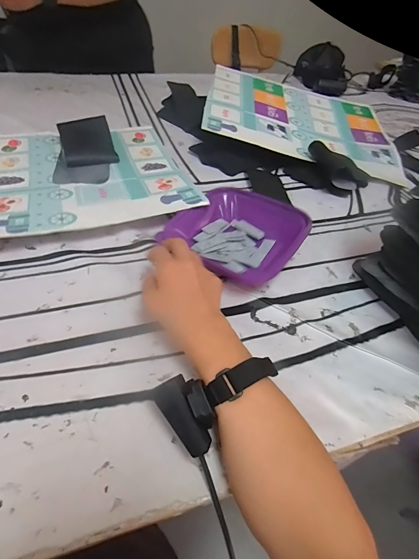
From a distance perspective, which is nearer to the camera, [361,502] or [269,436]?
[269,436]

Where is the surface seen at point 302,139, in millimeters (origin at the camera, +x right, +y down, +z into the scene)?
(209, -313, 712)

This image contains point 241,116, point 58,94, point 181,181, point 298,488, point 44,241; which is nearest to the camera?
point 298,488

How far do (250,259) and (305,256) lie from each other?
99mm

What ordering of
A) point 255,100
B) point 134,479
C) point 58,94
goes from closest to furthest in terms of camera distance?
point 134,479
point 255,100
point 58,94

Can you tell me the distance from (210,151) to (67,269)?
1.311 ft

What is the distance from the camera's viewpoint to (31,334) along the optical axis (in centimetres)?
37.2

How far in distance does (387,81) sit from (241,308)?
3.814 ft

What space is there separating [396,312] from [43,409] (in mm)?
449

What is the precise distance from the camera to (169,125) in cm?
79.4

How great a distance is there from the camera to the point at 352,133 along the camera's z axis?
30.61 inches

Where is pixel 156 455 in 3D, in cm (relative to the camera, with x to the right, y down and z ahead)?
(-5.0, 16.6, 30.0)

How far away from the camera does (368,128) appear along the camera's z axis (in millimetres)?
808

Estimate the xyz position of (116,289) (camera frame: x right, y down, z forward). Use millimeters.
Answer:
(-124, 13, 424)

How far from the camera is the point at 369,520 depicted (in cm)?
110.6

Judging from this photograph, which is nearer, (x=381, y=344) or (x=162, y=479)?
(x=162, y=479)

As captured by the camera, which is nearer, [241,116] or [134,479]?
[134,479]

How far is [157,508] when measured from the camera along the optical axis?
10.75 inches

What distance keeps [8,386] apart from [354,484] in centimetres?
131.9

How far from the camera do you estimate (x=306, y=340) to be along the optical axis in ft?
1.304

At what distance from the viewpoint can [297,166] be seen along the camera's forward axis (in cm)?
65.7

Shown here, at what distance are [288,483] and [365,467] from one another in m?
1.207

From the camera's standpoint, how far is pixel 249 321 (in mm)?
408
